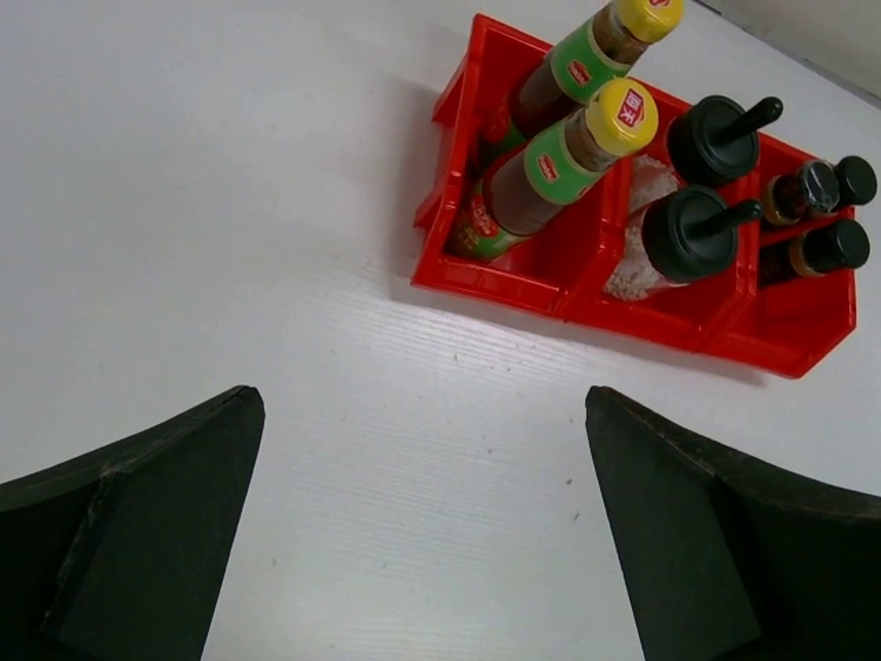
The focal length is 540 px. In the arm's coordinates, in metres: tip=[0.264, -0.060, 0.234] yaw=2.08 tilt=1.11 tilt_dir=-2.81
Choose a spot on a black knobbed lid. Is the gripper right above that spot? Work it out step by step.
Black knobbed lid: at (690, 227)
Where the gripper would land: (323, 424)
Error right in the picture ≈ 0.218 m
Error up in the picture ≈ 0.124 m
Picture right, in the arm's axes = (cos(yaw), sin(yaw)) = (cos(2.08), sin(2.08)) = (-0.487, 0.873)
Picture up, in the arm's axes = (-sin(yaw), cos(yaw)) = (-0.873, -0.487)
Move = error right · picture right + error up · picture up = 0.218 · (-0.487, 0.873) + 0.124 · (-0.873, -0.487) = (-0.214, 0.130) m
Target = tip + move = (0.264, -0.060) + (-0.214, 0.130) = (0.050, 0.070) m
Distance to move = √((-0.214)² + 0.130²) = 0.250 m
Lined up (within 0.02 m)? 0.250 ≥ 0.02, so no
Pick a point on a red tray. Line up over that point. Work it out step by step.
Red tray: at (555, 274)
Where the gripper would land: (323, 424)
Error right in the picture ≈ 0.160 m
Error up in the picture ≈ 0.109 m
Picture right, in the arm's axes = (cos(yaw), sin(yaw)) = (cos(2.08), sin(2.08)) = (-0.487, 0.873)
Picture up, in the arm's axes = (-sin(yaw), cos(yaw)) = (-0.873, -0.487)
Move = error right · picture right + error up · picture up = 0.160 · (-0.487, 0.873) + 0.109 · (-0.873, -0.487) = (-0.173, 0.087) m
Target = tip + move = (0.264, -0.060) + (-0.173, 0.087) = (0.091, 0.027) m
Distance to move = √((-0.173)² + 0.087²) = 0.194 m
Already lined up (within 0.02 m)? 0.194 ≥ 0.02, so no
